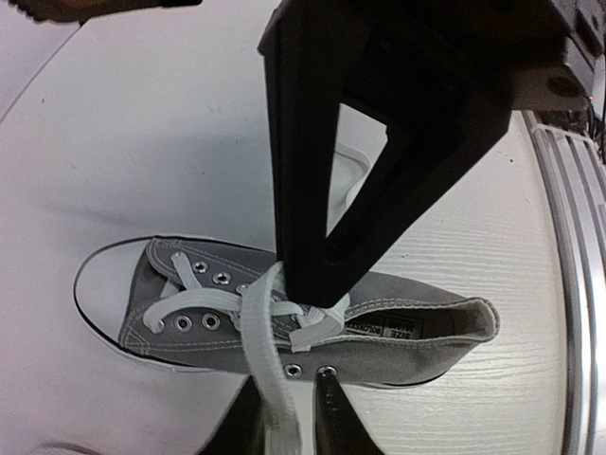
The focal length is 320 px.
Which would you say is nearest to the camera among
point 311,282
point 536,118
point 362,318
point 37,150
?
point 311,282

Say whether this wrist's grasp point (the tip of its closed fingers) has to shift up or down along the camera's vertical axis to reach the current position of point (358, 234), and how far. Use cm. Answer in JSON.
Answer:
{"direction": "up", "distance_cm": 4.8}

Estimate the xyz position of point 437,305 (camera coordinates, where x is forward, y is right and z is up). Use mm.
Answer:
(141, 69, -40)

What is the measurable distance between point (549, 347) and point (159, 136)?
0.383 metres

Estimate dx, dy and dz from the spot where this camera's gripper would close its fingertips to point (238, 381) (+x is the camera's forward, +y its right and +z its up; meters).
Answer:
(0.091, -0.036, -0.049)

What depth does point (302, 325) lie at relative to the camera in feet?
0.461

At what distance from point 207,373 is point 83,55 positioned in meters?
0.494

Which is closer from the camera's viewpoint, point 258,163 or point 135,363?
point 135,363

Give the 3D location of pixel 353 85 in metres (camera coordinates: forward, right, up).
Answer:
(0.073, 0.014, 0.033)

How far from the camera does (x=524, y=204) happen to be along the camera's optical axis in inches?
9.23

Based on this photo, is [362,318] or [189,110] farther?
[189,110]

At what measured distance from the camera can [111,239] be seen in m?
0.235

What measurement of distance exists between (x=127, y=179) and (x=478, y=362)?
31.7 centimetres

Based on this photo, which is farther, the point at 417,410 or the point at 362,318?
the point at 417,410

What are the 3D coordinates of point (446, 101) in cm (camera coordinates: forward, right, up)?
(7.3, 3.9, 3.1)

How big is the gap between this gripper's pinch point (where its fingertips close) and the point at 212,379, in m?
0.117

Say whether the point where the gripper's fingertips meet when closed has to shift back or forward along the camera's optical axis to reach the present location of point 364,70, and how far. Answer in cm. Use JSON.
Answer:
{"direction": "back", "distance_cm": 2.5}

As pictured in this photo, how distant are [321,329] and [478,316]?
0.242 ft

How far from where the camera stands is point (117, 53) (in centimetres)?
37.1

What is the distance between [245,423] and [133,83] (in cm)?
38.5

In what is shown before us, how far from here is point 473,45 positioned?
0.199 ft

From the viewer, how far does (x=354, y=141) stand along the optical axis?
269mm

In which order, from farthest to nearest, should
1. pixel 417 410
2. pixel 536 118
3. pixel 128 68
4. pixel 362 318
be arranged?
pixel 128 68 > pixel 536 118 > pixel 417 410 > pixel 362 318

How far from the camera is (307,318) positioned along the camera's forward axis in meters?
0.142

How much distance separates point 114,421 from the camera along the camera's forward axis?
0.558 feet

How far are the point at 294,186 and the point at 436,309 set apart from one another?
10.7 centimetres

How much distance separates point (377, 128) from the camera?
10.83 inches
